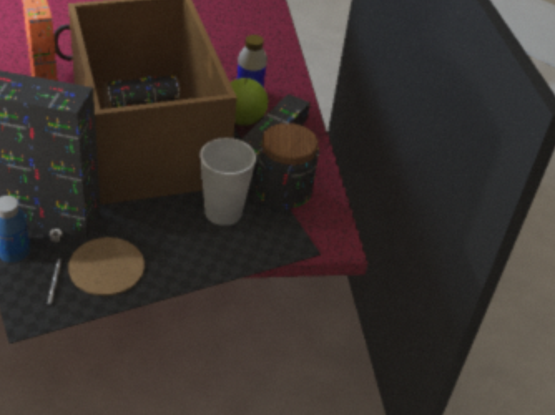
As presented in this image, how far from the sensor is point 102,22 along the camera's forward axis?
1.307m

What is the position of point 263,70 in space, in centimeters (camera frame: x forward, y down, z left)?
(137.8, -23.3, 2.4)

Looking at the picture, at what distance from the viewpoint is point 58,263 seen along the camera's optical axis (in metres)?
1.096

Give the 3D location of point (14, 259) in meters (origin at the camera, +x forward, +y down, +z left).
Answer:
(1.091, 0.073, 0.361)

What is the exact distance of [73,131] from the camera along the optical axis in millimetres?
1007

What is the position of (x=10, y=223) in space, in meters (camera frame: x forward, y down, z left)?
(1.049, 0.022, 0.353)

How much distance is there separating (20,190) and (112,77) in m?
0.361

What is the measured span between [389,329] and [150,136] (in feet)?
2.458

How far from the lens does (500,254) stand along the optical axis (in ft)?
3.873

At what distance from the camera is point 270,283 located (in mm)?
1936

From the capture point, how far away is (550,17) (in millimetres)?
2545

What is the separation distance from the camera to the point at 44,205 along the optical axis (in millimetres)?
1110

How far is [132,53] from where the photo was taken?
53.88 inches

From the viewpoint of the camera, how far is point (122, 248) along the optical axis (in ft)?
3.705
